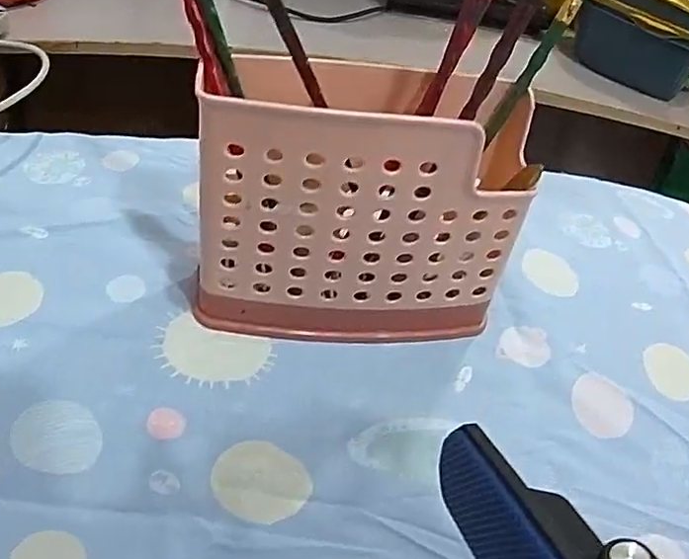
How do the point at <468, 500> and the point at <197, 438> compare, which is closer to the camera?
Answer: The point at <468, 500>
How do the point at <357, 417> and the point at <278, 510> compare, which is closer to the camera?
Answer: The point at <278, 510>
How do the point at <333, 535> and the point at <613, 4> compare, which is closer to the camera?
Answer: The point at <333, 535>
